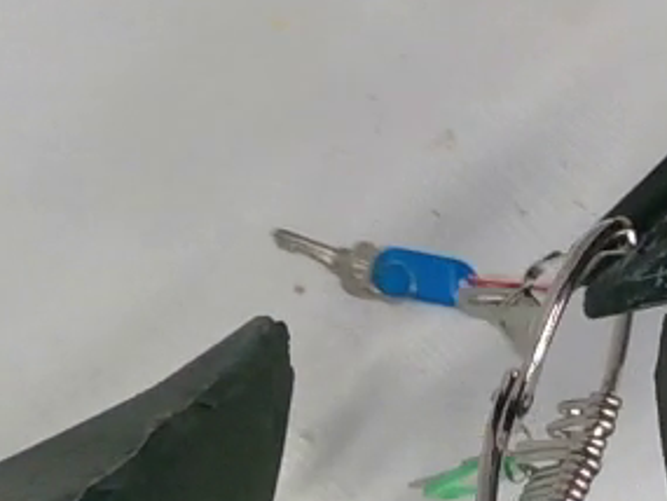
est. distance the green key at (x=450, y=476) to pixel (x=69, y=438) (cm): 28.9
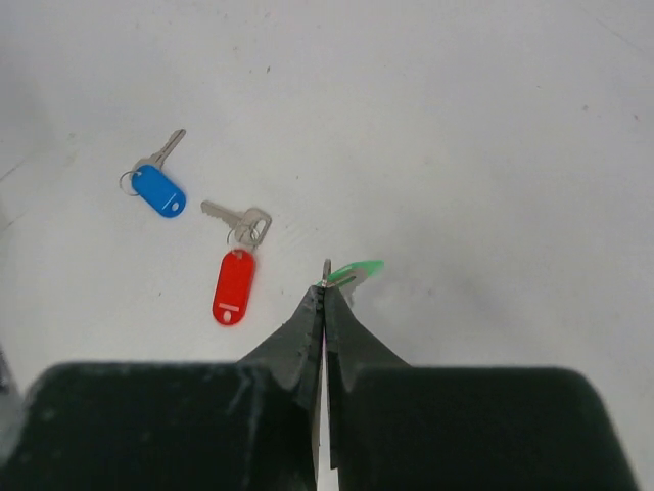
est. distance the desk at (x=491, y=123) to pixel (x=452, y=152) (cm): 3.1
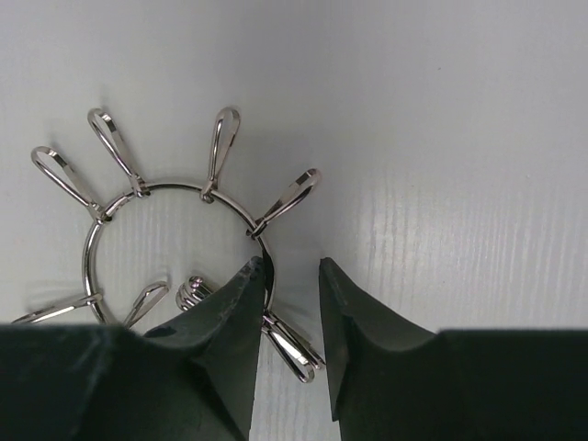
est. distance pixel (x=273, y=416) to pixel (x=376, y=89) (cm): 14.9
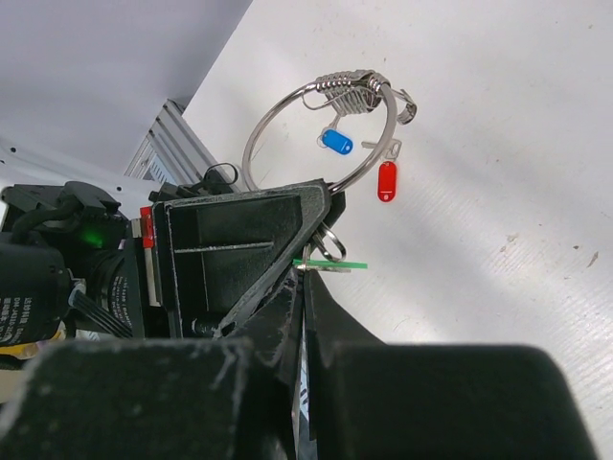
est. distance pixel (x=277, y=121) to the blue key at (x=336, y=142) (cm): 11.9
